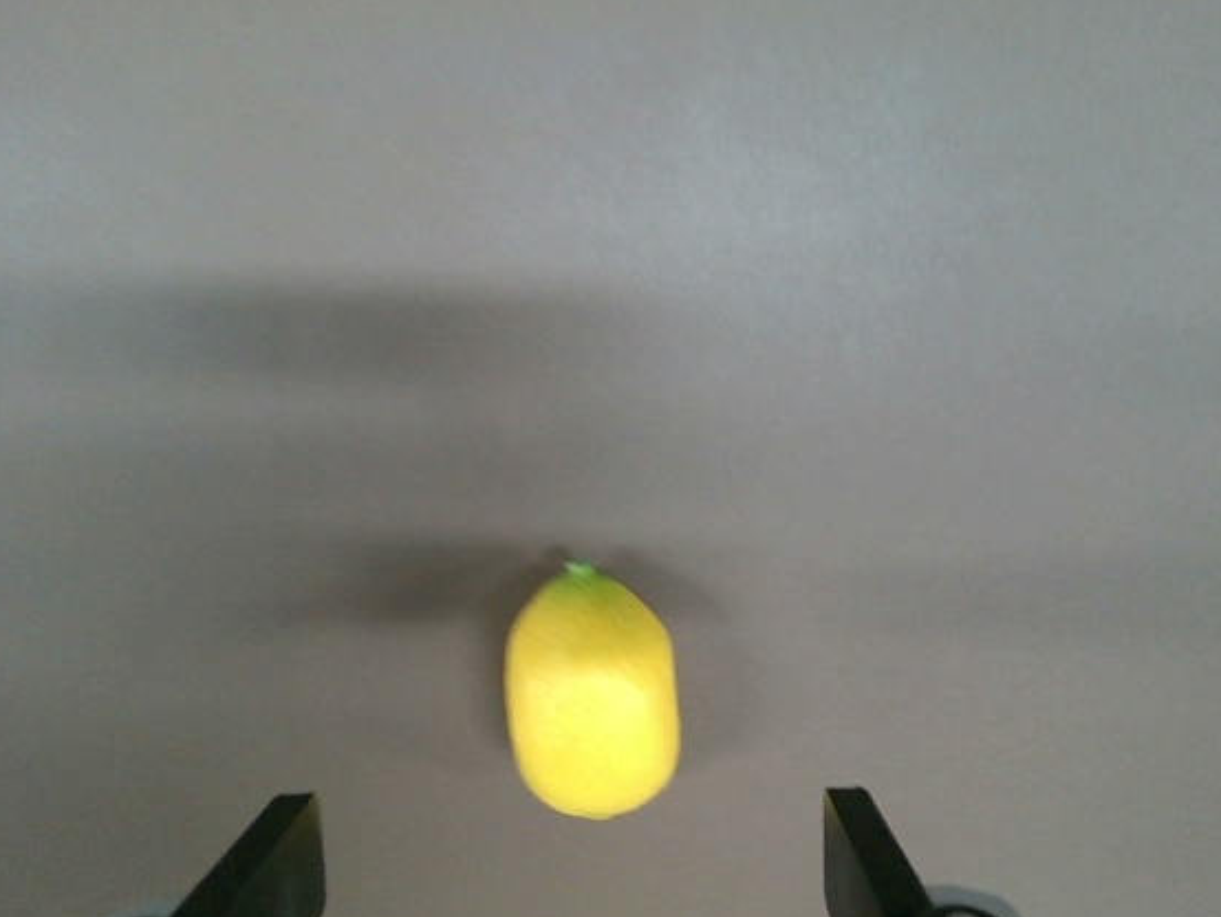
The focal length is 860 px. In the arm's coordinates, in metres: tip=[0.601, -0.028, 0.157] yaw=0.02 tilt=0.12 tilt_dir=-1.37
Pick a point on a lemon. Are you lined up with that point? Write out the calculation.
Lemon: at (589, 695)
Where the gripper would land: (587, 563)
Gap right in the image ≈ 0.000 m
Gap up in the image ≈ -0.029 m
Image right, in the arm's axes = (cos(yaw), sin(yaw)) = (cos(0.02), sin(0.02)) = (1.000, 0.020)
Image up, in the arm's axes = (-sin(yaw), cos(yaw)) = (-0.020, 1.000)
Move = gap right × image right + gap up × image up = 0.000 × (1.000, 0.020) + (-0.029) × (-0.020, 1.000) = (0.001, -0.029) m
New position = tip + move = (0.601, -0.028) + (0.001, -0.029) = (0.602, -0.057) m
Length of the move = √(0.001² + (-0.029)²) = 0.029 m
Lined up (within 0.02 m)? 0.029 ≥ 0.02, so no
